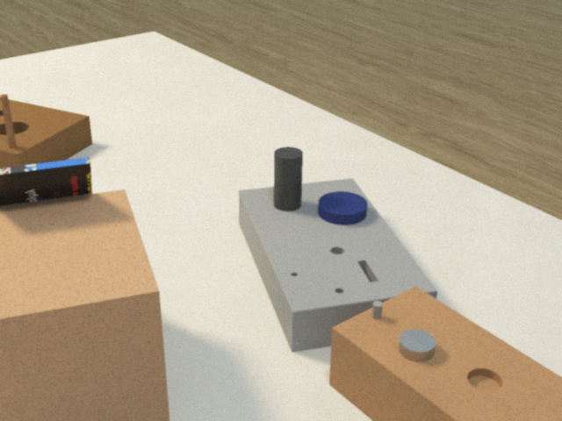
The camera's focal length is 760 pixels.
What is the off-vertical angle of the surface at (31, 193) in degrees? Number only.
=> 34
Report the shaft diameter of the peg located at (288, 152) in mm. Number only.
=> 20
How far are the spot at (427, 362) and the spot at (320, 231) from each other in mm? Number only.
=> 150
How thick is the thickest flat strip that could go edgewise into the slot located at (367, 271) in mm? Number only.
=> 5
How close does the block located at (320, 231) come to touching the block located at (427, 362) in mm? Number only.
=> 6
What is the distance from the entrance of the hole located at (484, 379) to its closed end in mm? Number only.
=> 5
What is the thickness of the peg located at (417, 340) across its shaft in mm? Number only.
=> 18
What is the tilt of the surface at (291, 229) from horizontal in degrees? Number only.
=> 0
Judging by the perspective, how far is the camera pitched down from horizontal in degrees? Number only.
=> 29
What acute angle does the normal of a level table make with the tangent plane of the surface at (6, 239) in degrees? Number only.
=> 90
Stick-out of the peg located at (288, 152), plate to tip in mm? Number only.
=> 40
